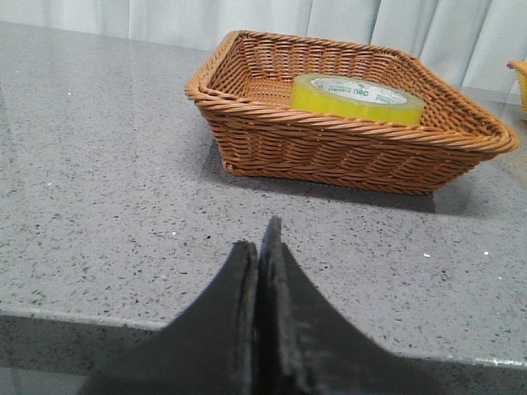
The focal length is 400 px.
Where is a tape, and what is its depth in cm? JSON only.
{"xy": [359, 104], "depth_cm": 29.6}
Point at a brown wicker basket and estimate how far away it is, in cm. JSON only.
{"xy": [352, 160], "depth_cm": 29.5}
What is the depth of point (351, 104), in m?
0.298
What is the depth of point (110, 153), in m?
0.328
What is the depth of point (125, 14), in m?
0.716
